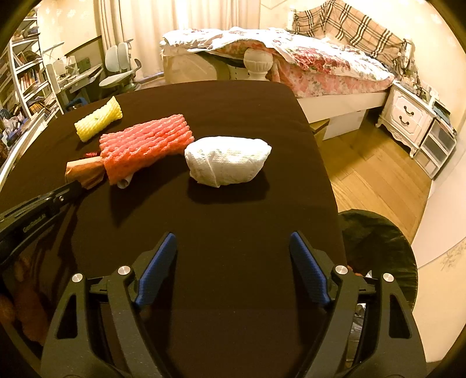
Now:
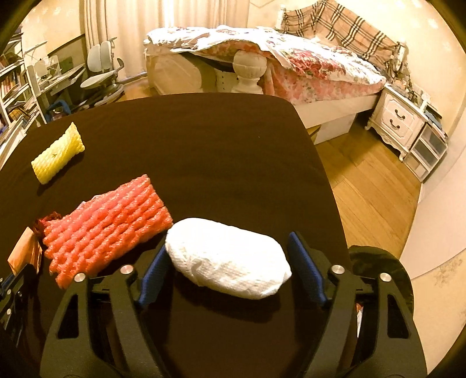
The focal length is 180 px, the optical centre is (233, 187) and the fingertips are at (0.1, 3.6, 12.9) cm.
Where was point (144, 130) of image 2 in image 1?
[172, 103]
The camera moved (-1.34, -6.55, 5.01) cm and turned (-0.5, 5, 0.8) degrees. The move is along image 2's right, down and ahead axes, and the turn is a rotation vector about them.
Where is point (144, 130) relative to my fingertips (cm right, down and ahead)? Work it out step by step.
Same point in image 1: (172, 103)
Lens distortion: too large to triangulate
Depth by eye ~ 19.7 cm
Right of the camera ~ -11.1 cm
Down from the camera ~ -7.2 cm
From the fingertips = (right, down, depth) - fingertips = (-11.1, -7.2, 19.7) - (0.1, 3.6, 12.9) = (-11.2, -10.8, 6.8) cm
Would closing now pinch that exact spot? no
